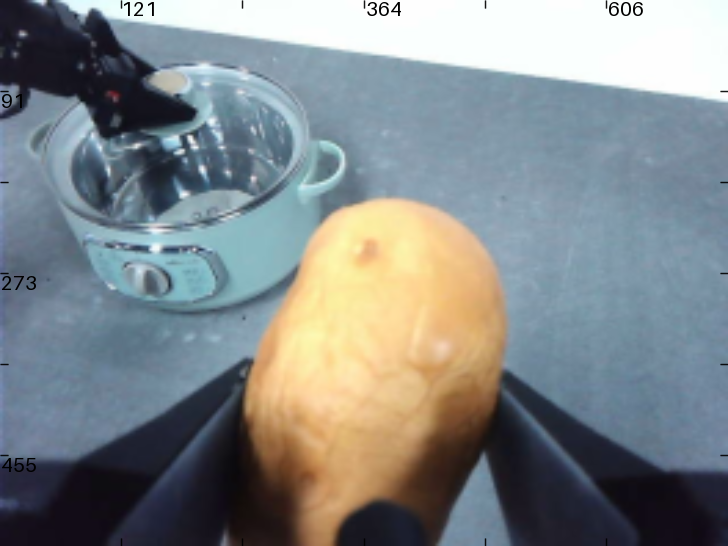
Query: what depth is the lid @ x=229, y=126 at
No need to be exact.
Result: The depth of the lid @ x=229, y=126 is 56 cm.
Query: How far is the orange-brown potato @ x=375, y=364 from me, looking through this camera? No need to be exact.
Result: The distance between the camera and the orange-brown potato @ x=375, y=364 comes out to 9 cm.
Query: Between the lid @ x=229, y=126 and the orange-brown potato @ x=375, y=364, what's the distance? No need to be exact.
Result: The segment joining the lid @ x=229, y=126 and the orange-brown potato @ x=375, y=364 has a length of 53 cm.
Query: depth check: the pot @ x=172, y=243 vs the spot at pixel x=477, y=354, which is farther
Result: As for the pot @ x=172, y=243 and the spot at pixel x=477, y=354, the farther away is the pot @ x=172, y=243.
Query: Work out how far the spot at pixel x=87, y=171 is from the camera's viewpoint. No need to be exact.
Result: The camera is separated from the spot at pixel x=87, y=171 by 51 cm.
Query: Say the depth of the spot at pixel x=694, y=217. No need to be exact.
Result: The distance between the lens and the spot at pixel x=694, y=217 is 64 cm.
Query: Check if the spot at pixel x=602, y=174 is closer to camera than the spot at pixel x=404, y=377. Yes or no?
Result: No.
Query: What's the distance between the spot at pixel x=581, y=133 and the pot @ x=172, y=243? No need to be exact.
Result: The direct distance between the spot at pixel x=581, y=133 and the pot @ x=172, y=243 works out to 58 cm.
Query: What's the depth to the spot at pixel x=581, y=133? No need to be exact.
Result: The depth of the spot at pixel x=581, y=133 is 73 cm.
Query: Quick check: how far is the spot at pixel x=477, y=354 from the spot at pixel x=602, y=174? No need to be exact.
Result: distance from the spot at pixel x=477, y=354 to the spot at pixel x=602, y=174 is roughly 67 cm
